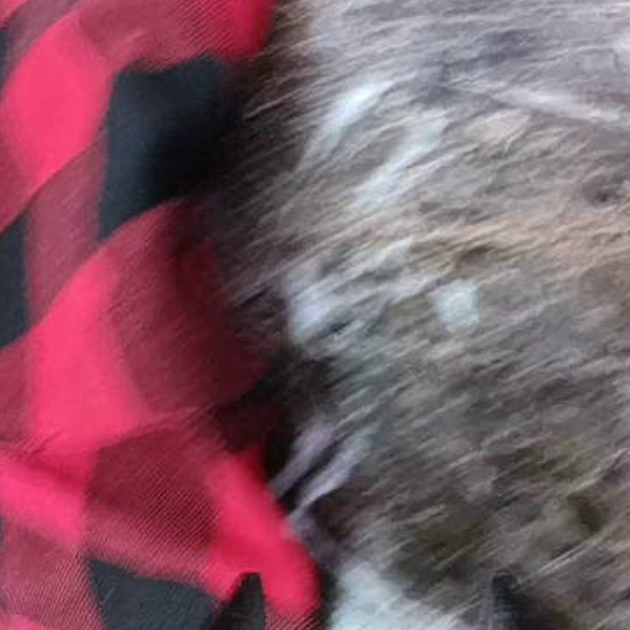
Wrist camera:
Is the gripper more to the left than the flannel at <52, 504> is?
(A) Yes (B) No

(B)

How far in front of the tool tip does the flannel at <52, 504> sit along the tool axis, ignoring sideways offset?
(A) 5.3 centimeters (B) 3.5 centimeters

(B)

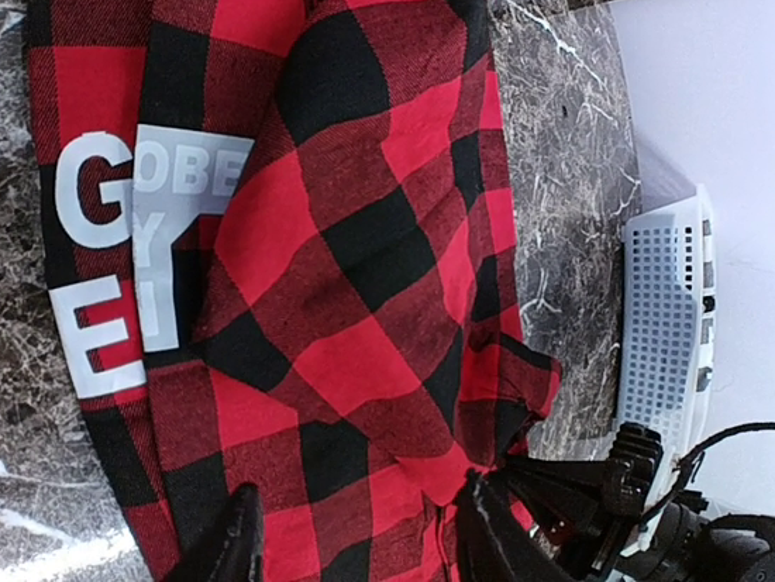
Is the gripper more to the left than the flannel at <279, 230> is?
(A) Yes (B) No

(B)

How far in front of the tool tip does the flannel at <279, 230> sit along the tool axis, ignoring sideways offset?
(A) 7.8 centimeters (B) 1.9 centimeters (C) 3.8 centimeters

(A)

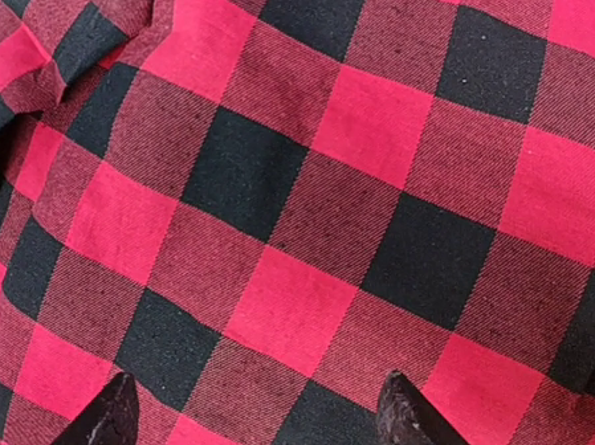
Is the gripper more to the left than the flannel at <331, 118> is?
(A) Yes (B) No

(A)

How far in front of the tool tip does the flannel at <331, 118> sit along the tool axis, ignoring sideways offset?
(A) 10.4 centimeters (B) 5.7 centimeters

(A)

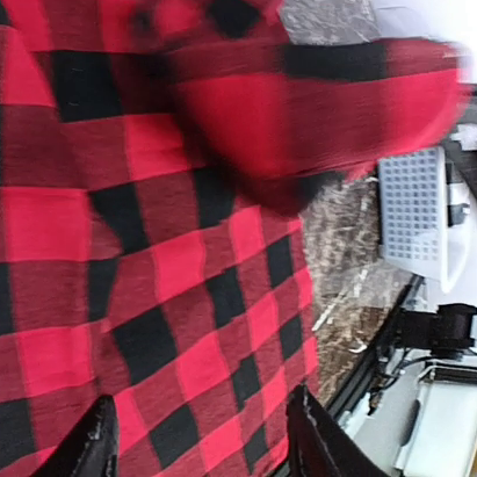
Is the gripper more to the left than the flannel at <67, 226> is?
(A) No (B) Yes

(A)

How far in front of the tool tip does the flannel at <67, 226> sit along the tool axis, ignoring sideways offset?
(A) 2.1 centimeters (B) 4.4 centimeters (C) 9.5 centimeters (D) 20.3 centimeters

(C)

